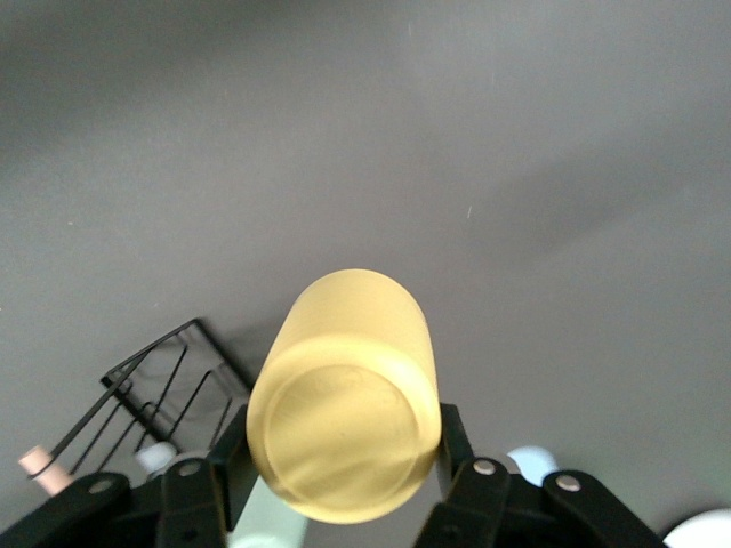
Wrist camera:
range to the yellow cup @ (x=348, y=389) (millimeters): 126
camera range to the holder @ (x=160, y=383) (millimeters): 486
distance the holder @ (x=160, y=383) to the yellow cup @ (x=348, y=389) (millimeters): 433
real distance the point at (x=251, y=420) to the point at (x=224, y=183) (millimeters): 332
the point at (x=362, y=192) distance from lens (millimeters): 423
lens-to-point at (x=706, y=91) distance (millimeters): 401
